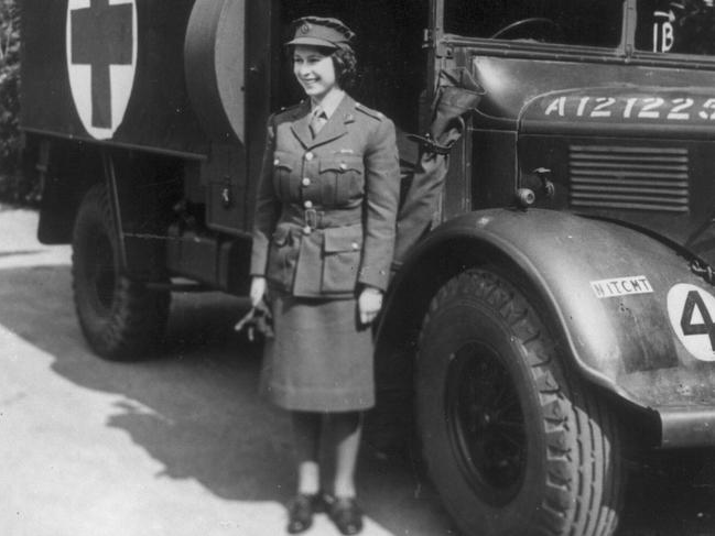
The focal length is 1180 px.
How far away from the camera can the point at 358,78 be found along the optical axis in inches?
180

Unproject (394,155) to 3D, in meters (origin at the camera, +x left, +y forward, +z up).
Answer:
(-0.11, 3.60, 0.34)

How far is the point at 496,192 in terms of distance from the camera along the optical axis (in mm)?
3752

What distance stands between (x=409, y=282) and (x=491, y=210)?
1.20ft

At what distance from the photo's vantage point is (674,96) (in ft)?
11.6

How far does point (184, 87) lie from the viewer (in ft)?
16.2

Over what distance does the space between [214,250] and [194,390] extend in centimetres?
77

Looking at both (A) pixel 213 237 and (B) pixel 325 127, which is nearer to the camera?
(B) pixel 325 127

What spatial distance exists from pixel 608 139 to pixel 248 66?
58.9 inches

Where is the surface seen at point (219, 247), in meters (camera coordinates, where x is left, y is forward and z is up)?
(0.58, 4.95, 0.09)

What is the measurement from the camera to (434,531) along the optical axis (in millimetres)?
3680

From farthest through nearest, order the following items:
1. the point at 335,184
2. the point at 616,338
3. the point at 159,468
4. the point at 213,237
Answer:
the point at 213,237 > the point at 159,468 > the point at 335,184 > the point at 616,338

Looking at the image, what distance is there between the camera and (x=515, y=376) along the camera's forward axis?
317cm

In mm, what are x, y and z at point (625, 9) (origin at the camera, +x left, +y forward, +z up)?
(-902, 3991, 872)

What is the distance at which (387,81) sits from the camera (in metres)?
4.64

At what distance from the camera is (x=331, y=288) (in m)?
3.56

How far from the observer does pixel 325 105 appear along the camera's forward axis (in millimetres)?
3605

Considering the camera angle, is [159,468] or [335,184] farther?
[159,468]

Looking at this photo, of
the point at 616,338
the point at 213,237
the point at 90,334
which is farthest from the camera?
the point at 90,334

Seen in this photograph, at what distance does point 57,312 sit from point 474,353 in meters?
4.28

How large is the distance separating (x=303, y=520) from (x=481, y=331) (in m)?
0.86

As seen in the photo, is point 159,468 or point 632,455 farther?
point 159,468

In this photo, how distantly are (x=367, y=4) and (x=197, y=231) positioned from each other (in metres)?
1.34
